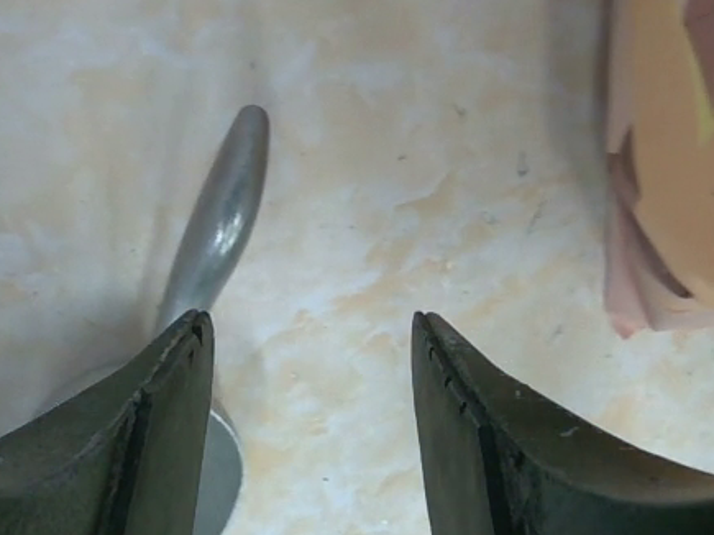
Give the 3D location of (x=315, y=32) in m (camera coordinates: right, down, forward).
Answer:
(-0.015, -0.085, 0.251)

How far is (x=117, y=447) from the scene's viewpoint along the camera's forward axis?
81mm

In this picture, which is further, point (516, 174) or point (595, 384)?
point (595, 384)

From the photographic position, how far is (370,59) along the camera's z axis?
0.855 feet

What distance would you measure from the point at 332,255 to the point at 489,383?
0.178 m

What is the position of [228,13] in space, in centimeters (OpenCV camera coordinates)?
(-4.4, -8.8, 23.9)

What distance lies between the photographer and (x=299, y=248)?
27.5 centimetres

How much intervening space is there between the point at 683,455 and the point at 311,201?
25.0 cm

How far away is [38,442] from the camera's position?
3.18 inches

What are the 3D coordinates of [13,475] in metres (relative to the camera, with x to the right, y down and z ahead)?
(-0.034, 0.020, 0.068)

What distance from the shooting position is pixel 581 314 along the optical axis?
1.084 ft

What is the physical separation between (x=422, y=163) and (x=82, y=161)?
128 mm

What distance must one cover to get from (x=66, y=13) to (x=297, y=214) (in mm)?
107

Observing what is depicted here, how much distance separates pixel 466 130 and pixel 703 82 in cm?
8.6

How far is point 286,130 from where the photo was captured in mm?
259

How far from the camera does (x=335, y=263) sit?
28.2 centimetres

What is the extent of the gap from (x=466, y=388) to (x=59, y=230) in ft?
0.616

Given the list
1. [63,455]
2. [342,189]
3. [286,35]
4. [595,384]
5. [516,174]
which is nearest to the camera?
[63,455]

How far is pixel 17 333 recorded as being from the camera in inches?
9.84

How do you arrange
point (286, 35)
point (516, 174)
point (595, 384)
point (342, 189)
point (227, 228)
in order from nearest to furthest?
point (227, 228) < point (286, 35) < point (342, 189) < point (516, 174) < point (595, 384)

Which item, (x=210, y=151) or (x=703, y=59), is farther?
(x=210, y=151)

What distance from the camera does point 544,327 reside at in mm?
326

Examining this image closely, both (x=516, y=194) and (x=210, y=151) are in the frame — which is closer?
(x=210, y=151)
